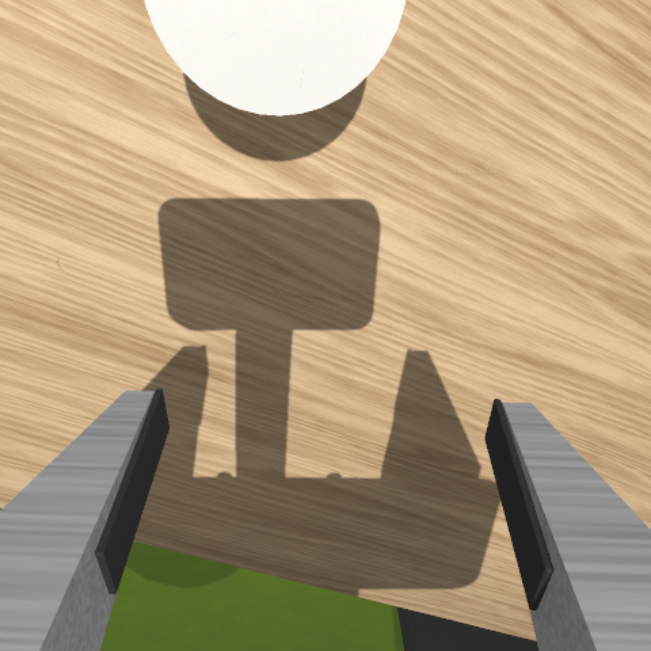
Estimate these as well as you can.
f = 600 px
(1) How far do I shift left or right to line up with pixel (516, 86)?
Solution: right 4.6 cm
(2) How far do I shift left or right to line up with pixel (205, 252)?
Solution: left 3.7 cm
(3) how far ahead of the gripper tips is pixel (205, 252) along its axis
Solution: approx. 7.1 cm
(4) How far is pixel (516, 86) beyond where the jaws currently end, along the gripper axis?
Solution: approx. 7.9 cm
